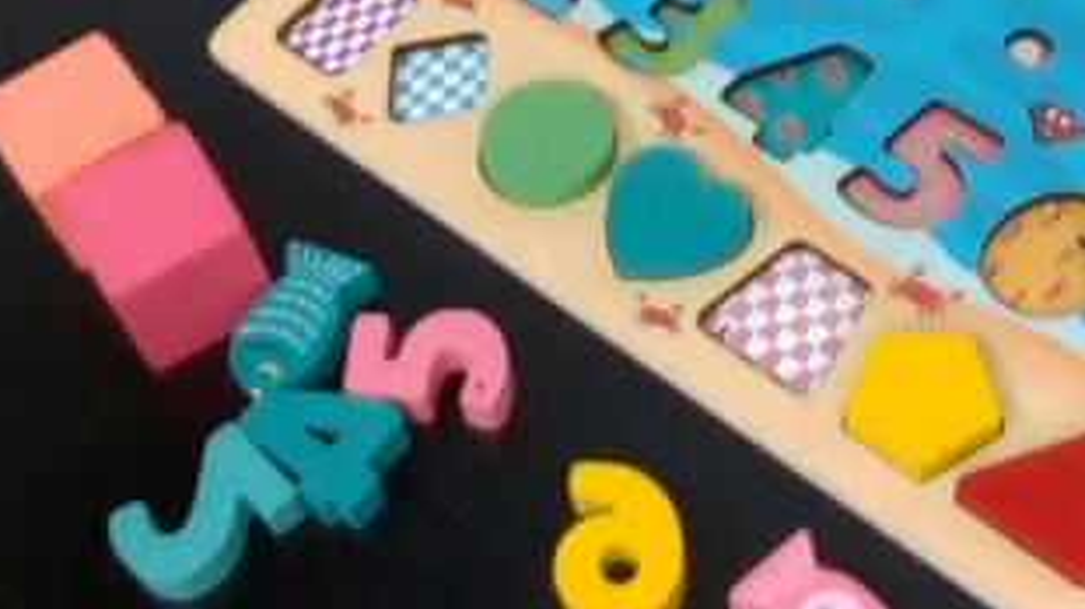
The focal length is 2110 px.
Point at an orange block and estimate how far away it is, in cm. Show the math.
Pixel: (78, 103)
Edge pixels: (14, 175), (139, 79)
Span in the image = sqrt((139 - 14)^2 + (175 - 79)^2) = 158 px
True span ≈ 3.6 cm
Depth = focal length * true span / span in the image = 2110 * 3.6 / 158 = 48.1 cm
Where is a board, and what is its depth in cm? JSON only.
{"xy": [1072, 183], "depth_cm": 51.8}
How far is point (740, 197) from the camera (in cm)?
52.0
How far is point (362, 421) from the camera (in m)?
0.486
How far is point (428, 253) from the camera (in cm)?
52.2
